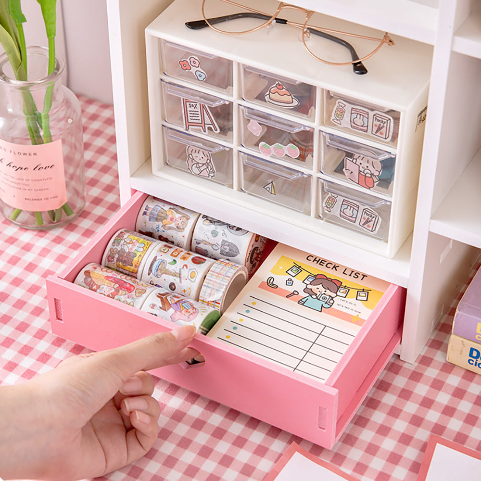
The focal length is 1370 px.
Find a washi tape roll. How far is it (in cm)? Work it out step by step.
Pixel: (114, 284)
Edges: (78, 273), (147, 296)
Size in pixels = sqrt((147 - 78)^2 + (296 - 273)^2) = 73 px
Physical size ≈ 4.7 cm
Depth = focal length * physical size / size in pixels = 1370 * 4.7 / 73 = 88.2 cm
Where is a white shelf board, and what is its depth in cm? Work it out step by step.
Pixel: (276, 226)
Edges: (132, 176), (407, 272)
Size in pixels = sqrt((407 - 132)^2 + (272 - 176)^2) = 291 px
Physical size ≈ 19.0 cm
Depth = focal length * physical size / size in pixels = 1370 * 19.0 / 291 = 89.5 cm
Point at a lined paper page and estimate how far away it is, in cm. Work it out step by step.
Pixel: (286, 335)
Edges: (225, 321), (344, 352)
Size in pixels = sqrt((344 - 225)^2 + (352 - 321)^2) = 123 px
Physical size ≈ 7.7 cm
Depth = focal length * physical size / size in pixels = 1370 * 7.7 / 123 = 85.8 cm
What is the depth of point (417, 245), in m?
0.836
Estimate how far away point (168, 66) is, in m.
0.876
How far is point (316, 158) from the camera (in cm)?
85.1
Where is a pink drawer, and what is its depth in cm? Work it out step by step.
Pixel: (232, 363)
Edges: (49, 296), (366, 392)
Size in pixels = sqrt((366 - 49)^2 + (392 - 296)^2) = 331 px
Physical size ≈ 20.5 cm
Depth = focal length * physical size / size in pixels = 1370 * 20.5 / 331 = 84.8 cm
